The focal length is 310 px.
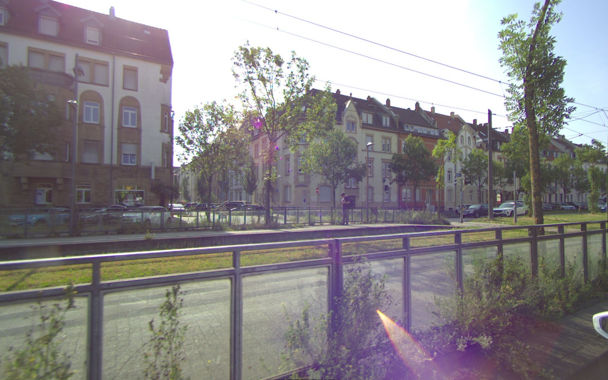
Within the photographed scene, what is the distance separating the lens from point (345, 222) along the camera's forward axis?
639 inches

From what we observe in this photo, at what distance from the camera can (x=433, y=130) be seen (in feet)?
175

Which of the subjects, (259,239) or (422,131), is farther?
(422,131)

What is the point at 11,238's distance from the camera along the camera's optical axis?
9.60m

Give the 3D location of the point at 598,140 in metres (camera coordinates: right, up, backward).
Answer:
(30.70, 5.24, -32.81)

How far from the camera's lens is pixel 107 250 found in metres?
9.25

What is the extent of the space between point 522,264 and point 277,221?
11.4 m

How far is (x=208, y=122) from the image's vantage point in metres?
23.5

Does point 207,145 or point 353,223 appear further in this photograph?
point 207,145

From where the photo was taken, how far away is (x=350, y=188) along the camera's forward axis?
42876 mm

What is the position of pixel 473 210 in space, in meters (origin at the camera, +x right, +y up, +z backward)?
(17.00, -1.79, -31.74)

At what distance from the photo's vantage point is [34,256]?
8352mm

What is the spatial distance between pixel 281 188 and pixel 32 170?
25857 millimetres

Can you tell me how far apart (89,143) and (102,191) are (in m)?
4.28

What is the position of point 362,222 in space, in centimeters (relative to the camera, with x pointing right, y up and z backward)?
(296, -155, -1653)

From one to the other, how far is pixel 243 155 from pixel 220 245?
676 inches

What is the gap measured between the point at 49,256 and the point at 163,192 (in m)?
25.2

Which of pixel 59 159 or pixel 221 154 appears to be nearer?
pixel 221 154

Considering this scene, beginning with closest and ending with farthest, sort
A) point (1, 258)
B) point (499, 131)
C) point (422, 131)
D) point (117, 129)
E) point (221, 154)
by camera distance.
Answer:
point (1, 258) < point (221, 154) < point (117, 129) < point (422, 131) < point (499, 131)

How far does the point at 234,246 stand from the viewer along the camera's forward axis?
10.0 m

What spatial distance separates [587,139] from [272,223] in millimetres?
37517

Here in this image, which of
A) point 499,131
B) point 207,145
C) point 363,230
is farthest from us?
point 499,131

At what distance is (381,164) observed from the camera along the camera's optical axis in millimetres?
46468
